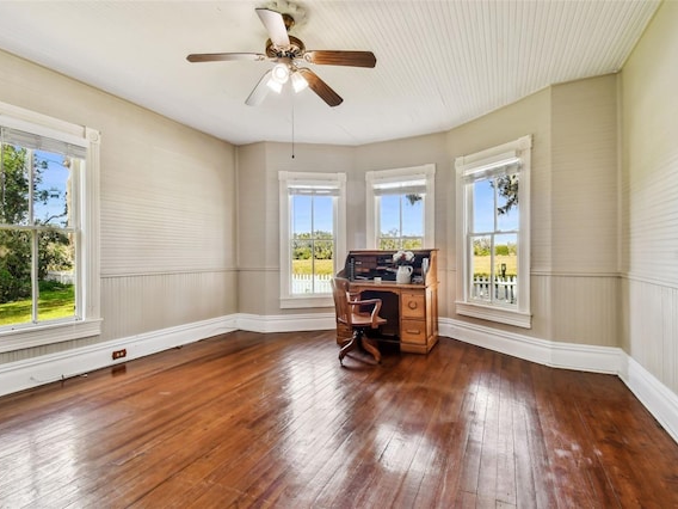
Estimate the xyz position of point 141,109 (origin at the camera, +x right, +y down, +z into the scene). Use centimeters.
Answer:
(-227, -167, 391)

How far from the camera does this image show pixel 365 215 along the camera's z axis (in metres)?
5.17

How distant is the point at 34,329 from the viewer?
2.98m

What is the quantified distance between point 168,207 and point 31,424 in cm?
262

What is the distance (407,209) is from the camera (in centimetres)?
499

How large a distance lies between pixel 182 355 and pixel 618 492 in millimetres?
3927

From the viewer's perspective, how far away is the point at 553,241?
3557mm

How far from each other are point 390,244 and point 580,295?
237 centimetres

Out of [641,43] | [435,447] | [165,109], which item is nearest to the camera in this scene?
[435,447]

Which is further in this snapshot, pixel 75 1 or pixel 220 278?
pixel 220 278

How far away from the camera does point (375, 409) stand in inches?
101

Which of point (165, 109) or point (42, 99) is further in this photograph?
point (165, 109)

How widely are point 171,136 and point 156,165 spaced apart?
1.47ft

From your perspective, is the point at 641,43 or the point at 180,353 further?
the point at 180,353

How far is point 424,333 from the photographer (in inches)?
155

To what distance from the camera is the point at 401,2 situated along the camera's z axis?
7.57 ft

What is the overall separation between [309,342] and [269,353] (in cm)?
63

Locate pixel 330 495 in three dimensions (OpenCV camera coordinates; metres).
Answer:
(-0.04, 1.16, 1.65)

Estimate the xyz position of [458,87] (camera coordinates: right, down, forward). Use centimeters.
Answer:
(122, -170, 351)

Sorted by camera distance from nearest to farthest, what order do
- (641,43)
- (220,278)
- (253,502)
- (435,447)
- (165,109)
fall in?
(253,502)
(435,447)
(641,43)
(165,109)
(220,278)

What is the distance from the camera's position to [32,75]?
2.99m

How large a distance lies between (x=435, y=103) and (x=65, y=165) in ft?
12.6

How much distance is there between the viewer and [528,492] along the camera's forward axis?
1668mm
